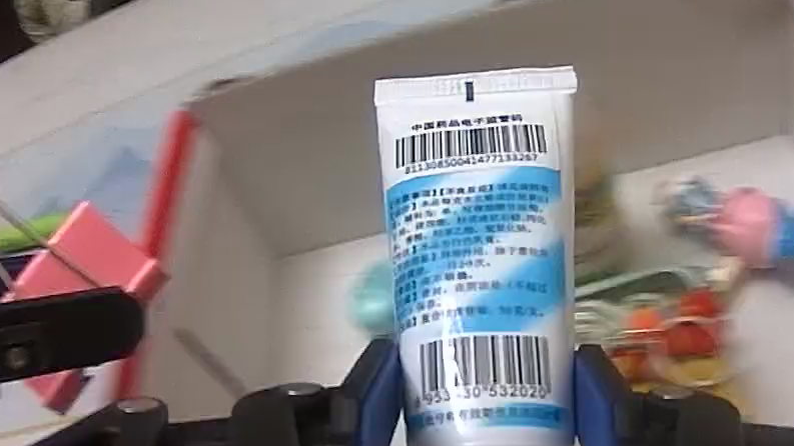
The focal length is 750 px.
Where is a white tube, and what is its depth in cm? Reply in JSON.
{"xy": [480, 173], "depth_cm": 14.8}
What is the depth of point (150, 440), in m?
0.08
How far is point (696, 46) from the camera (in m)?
0.32
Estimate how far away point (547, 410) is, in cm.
13.2
